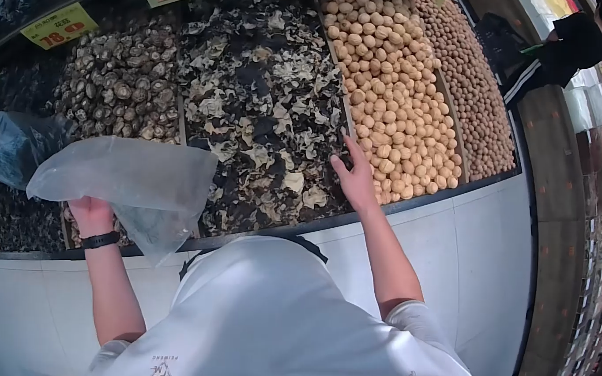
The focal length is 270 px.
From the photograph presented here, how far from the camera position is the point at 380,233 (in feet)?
1.68

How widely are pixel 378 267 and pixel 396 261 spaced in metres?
0.04

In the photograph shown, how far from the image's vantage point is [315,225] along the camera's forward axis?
2.283ft

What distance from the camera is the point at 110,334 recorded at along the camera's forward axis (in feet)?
1.04

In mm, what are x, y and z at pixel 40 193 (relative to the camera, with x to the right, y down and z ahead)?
(-292, 11, 200)

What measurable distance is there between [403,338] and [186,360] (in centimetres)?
22.5

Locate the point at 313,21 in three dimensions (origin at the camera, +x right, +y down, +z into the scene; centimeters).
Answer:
(5.5, -49.5, 70.4)

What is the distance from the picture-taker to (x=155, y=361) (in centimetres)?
20.1

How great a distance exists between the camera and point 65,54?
1.736 feet

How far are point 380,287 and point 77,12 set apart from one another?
3.125 feet

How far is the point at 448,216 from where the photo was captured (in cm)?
168.9

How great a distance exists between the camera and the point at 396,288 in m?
0.46

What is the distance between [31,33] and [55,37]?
8.5 cm

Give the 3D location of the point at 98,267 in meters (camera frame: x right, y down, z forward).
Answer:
(-0.324, 0.139, 0.338)

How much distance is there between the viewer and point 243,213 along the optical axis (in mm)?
630

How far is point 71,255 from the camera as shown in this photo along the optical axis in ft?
1.81

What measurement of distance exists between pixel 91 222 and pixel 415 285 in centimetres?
58.2
